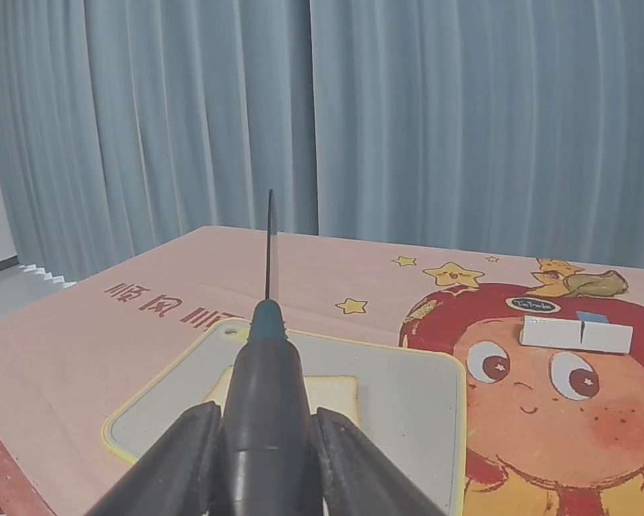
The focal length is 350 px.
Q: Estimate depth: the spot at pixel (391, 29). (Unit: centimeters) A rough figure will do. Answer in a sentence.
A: The distance between the lens and the spot at pixel (391, 29) is 88cm.
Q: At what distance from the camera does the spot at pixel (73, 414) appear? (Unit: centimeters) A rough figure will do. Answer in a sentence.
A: The spot at pixel (73, 414) sits 24cm from the camera.
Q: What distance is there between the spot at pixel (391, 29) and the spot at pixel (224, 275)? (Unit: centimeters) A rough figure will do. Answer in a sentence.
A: The distance from the spot at pixel (391, 29) to the spot at pixel (224, 275) is 86cm.
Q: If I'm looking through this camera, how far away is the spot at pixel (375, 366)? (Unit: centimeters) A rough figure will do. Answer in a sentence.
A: The spot at pixel (375, 366) appears at a camera distance of 31cm.
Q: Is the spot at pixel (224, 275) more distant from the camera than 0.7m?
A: no
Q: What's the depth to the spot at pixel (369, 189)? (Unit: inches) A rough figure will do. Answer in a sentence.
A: The estimated depth of the spot at pixel (369, 189) from the camera is 43in.
